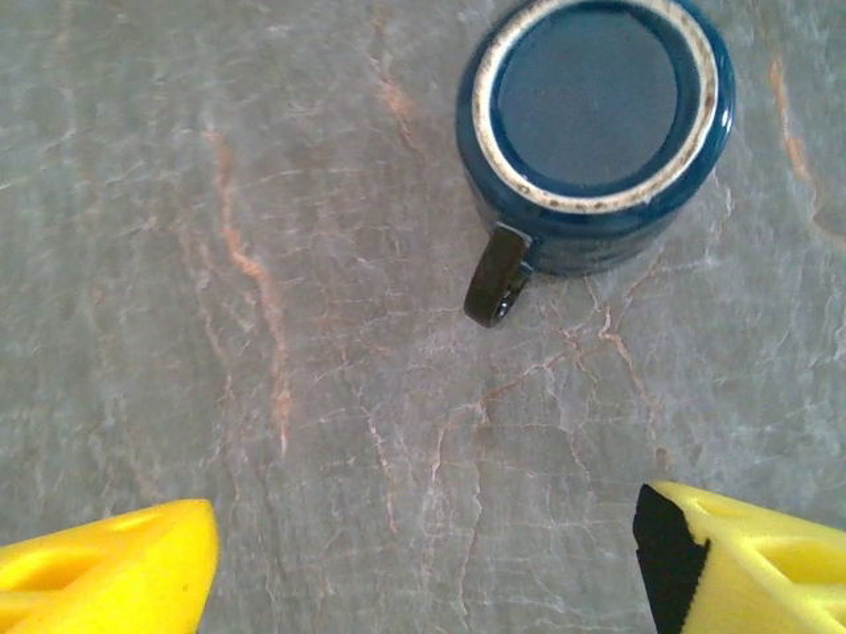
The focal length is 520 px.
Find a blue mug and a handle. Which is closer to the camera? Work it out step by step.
Blue mug: at (595, 112), depth ~ 15.7 cm
Handle: at (500, 276), depth ~ 18.3 cm
Comparison: 15.7 < 18.3
Closer to the camera: blue mug
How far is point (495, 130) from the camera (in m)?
0.162
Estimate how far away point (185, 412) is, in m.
0.280
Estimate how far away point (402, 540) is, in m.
0.250
